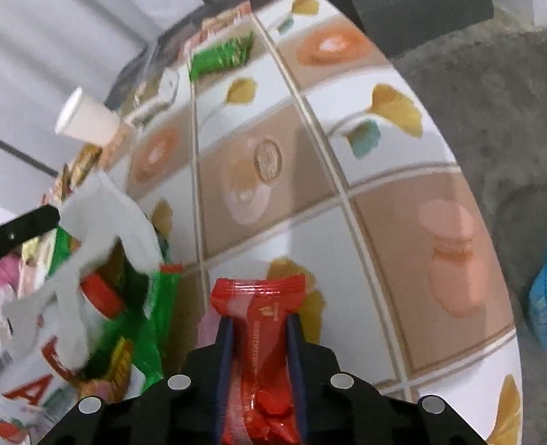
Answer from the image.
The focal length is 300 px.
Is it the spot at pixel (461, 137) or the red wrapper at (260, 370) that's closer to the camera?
the red wrapper at (260, 370)
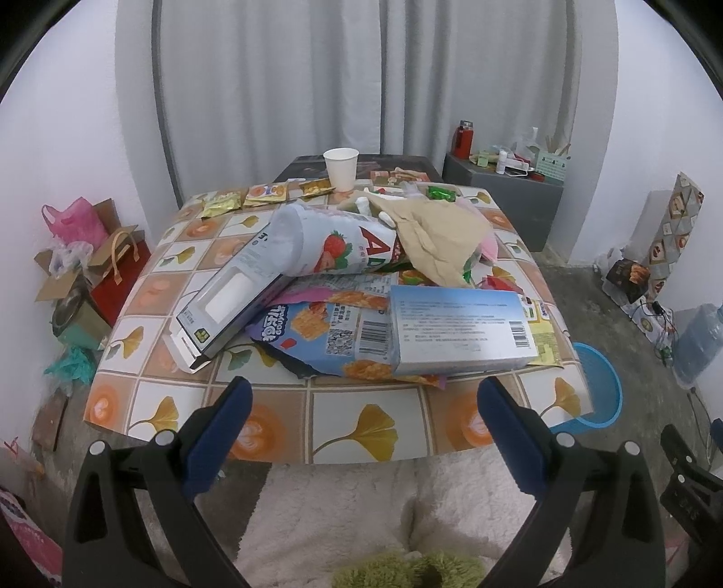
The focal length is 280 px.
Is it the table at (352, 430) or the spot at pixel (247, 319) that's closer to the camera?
the table at (352, 430)
